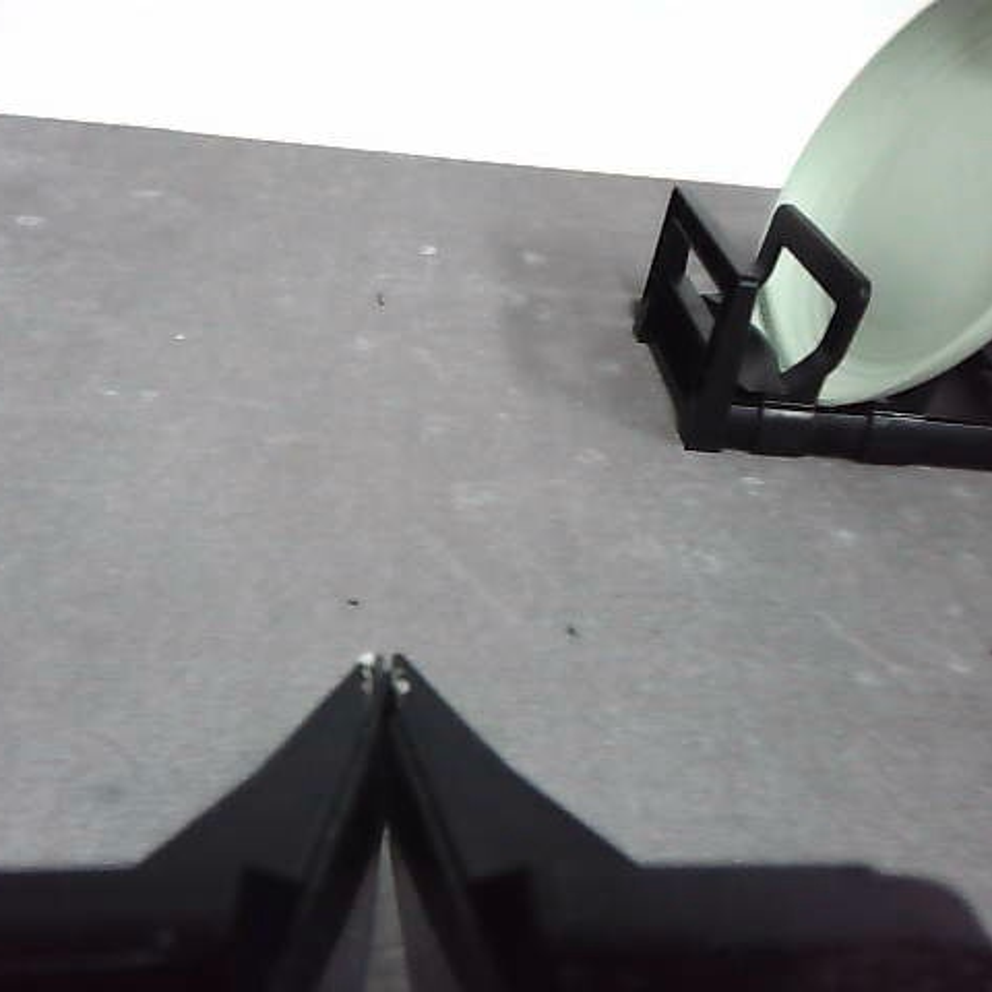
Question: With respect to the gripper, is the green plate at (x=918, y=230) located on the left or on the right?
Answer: Confirmed: right.

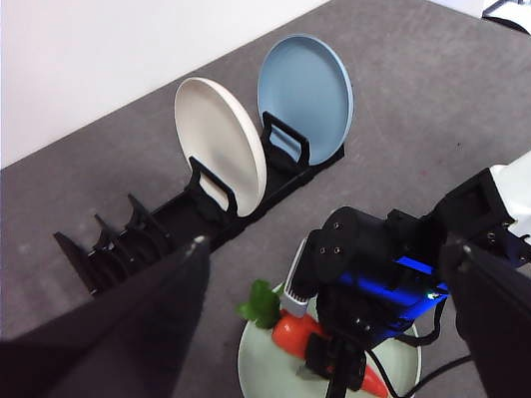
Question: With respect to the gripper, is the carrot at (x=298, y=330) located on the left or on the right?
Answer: Confirmed: left.

